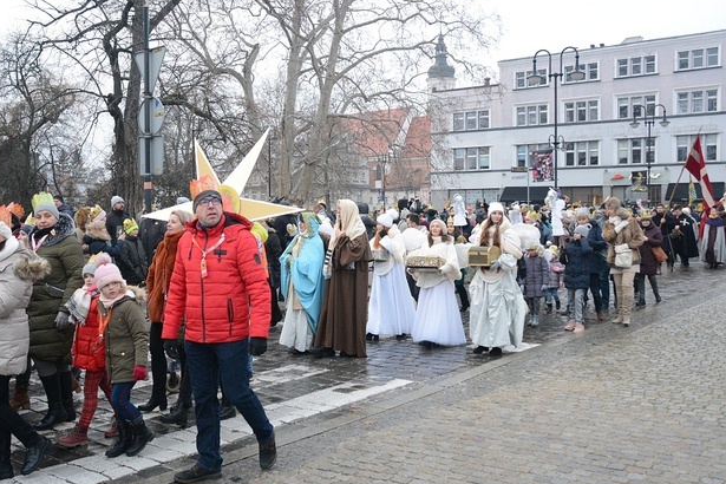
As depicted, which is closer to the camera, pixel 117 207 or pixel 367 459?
pixel 367 459

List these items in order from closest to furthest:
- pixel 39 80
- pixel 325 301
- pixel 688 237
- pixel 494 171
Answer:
1. pixel 325 301
2. pixel 39 80
3. pixel 688 237
4. pixel 494 171

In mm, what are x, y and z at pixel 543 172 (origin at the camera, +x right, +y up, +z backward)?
(9079, 3475, -37098)

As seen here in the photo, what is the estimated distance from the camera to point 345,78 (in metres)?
31.7

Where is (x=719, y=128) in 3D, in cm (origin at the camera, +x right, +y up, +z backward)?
(2714, 868, -5661)

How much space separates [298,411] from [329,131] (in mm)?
27910

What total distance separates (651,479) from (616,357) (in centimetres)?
478

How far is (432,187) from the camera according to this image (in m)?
36.7

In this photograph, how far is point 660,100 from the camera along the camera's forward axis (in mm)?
58641

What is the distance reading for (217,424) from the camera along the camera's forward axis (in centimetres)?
522

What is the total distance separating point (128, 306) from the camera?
5.60m

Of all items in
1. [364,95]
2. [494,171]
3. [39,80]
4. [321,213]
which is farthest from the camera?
[494,171]

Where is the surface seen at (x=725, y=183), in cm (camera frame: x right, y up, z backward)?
(2745, 443, -5634)

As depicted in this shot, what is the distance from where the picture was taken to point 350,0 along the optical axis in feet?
106

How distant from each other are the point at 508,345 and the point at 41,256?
20.6 feet

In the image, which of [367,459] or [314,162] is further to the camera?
[314,162]

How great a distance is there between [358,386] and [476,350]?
254cm

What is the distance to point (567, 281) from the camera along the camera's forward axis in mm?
12451

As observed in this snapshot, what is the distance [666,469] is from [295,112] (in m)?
31.4

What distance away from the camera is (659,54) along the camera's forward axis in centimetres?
5832

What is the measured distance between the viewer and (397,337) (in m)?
11.3

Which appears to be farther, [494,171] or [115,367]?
[494,171]

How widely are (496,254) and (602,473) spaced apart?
16.5 feet
